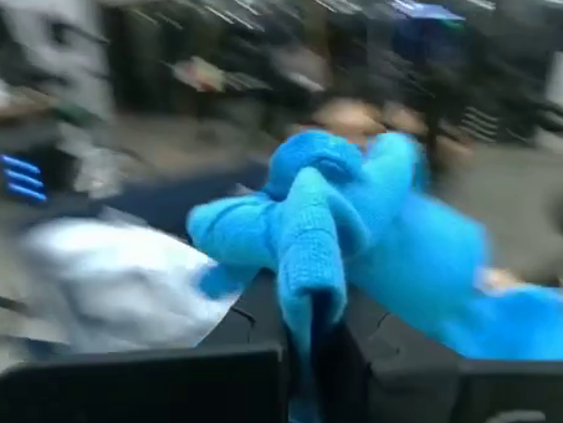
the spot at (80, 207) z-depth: 49.5 cm
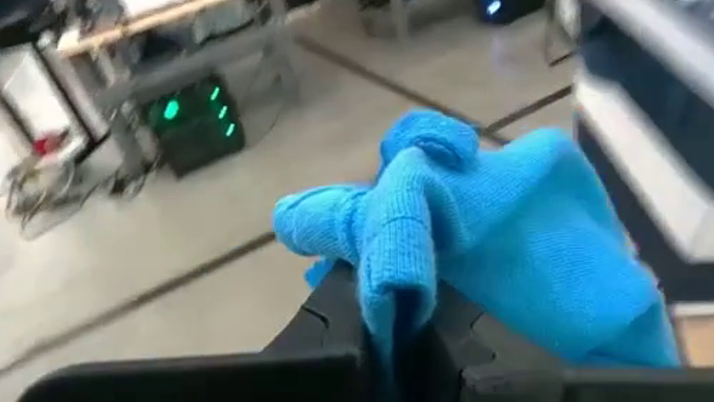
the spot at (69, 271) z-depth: 225.5 cm
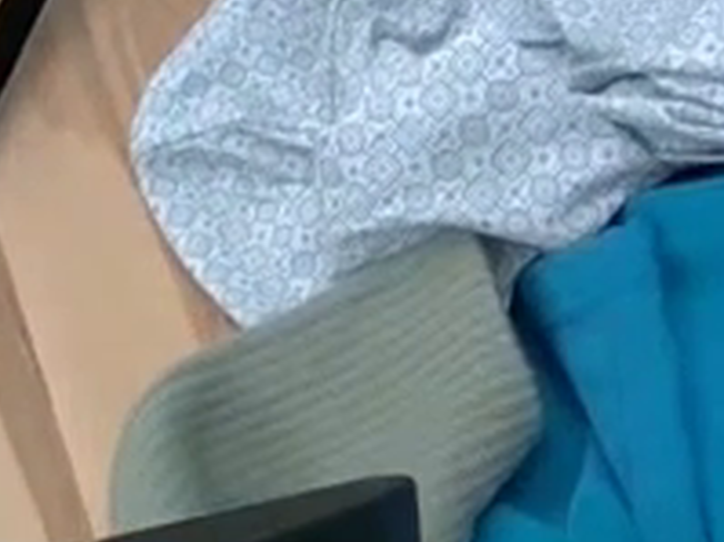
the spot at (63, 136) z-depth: 40.9 cm
